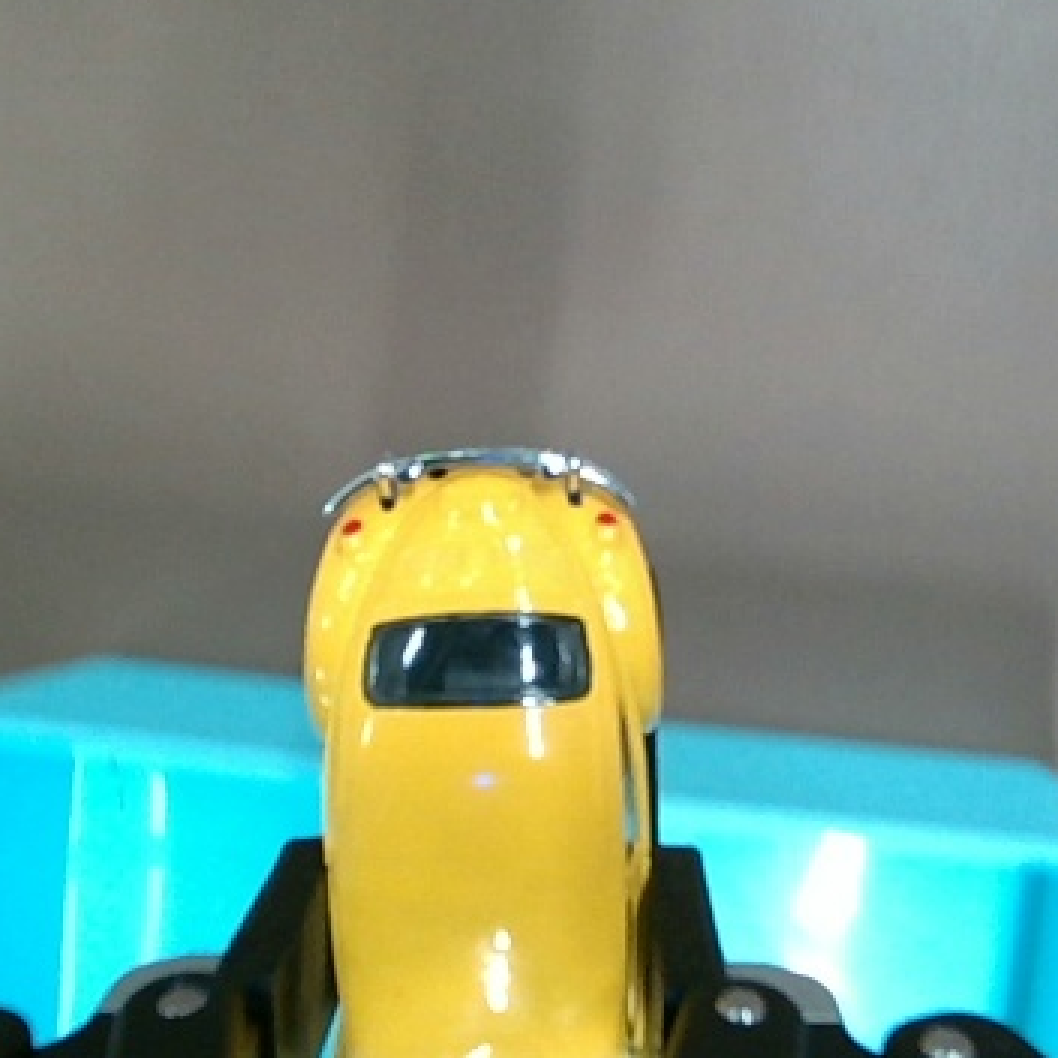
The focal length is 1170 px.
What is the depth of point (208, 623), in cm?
35.3
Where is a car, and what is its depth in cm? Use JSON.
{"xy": [485, 611], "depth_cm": 13.8}
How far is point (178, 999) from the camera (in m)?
0.116
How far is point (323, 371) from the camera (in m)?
0.346
